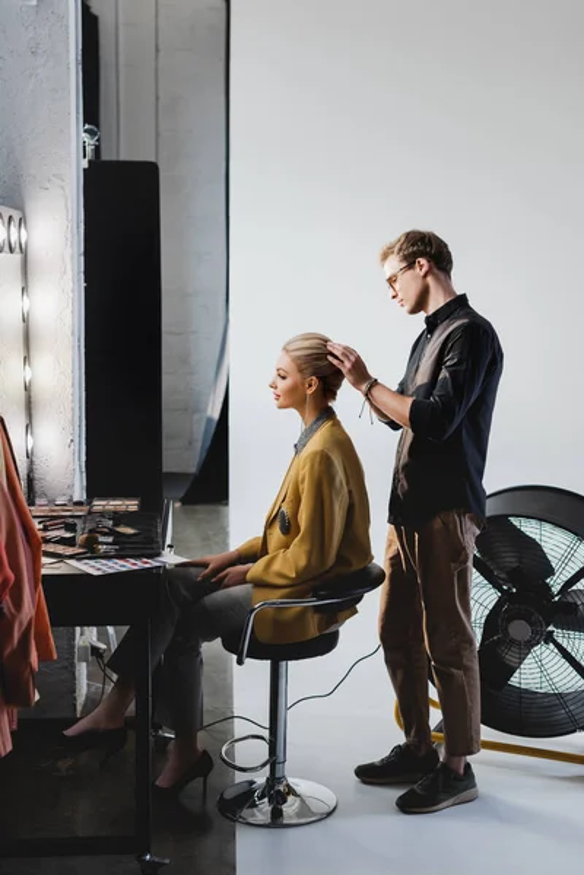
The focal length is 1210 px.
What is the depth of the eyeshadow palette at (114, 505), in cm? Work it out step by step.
Edges: (89, 505), (140, 505)
Physical span ≈ 15.2 cm
Apparent span = 140 - 89 = 51 px
Distance from the camera = focal length · physical span / apparent span = 1210 · 15.2 / 51 = 360.6 cm
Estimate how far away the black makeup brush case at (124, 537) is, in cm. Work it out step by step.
Edges: (77, 531), (162, 531)
Physical span ≈ 23.1 cm
Apparent span = 162 - 77 = 85 px
Distance from the camera = focal length · physical span / apparent span = 1210 · 23.1 / 85 = 328.8 cm
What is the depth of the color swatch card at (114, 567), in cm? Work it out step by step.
Edges: (66, 564), (163, 562)
Physical span ≈ 23.8 cm
Apparent span = √((163 - 66)² + (564 - 562)²) = 97 px
Distance from the camera = focal length · physical span / apparent span = 1210 · 23.8 / 97 = 296.9 cm
